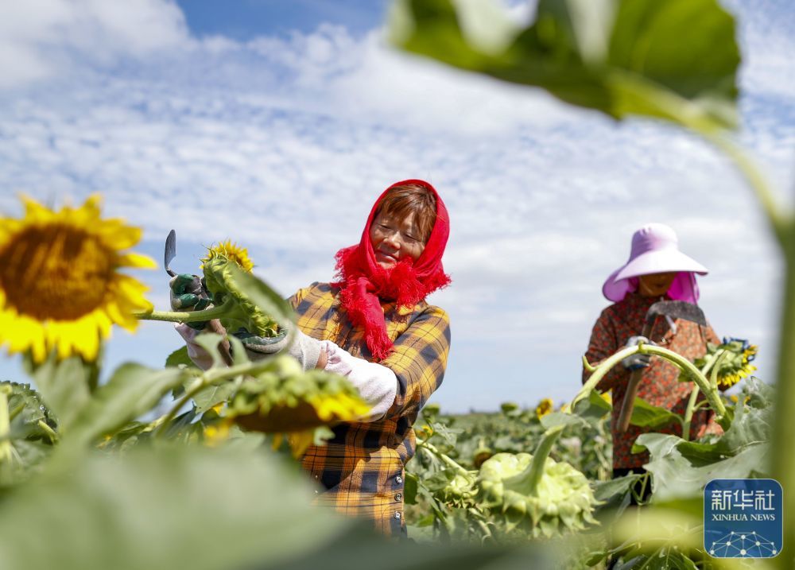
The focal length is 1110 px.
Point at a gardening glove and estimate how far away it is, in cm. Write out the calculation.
Position in the image: (279, 344)
Edges: (233, 333), (319, 352)
Span in pixels = sqrt((319 - 233)^2 + (352 - 333)^2) = 88 px
True span ≈ 20.0 cm
Depth = focal length * true span / span in pixels = 1110 * 20.0 / 88 = 252.3 cm
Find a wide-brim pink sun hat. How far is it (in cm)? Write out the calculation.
Position in the image: (655, 261)
Edges: (610, 274), (705, 267)
Span in pixels = sqrt((705 - 610)^2 + (274 - 267)^2) = 95 px
True span ≈ 40.1 cm
Depth = focal length * true span / span in pixels = 1110 * 40.1 / 95 = 468.5 cm
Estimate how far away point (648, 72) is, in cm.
147.2
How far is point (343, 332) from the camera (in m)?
3.604
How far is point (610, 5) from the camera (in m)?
1.452
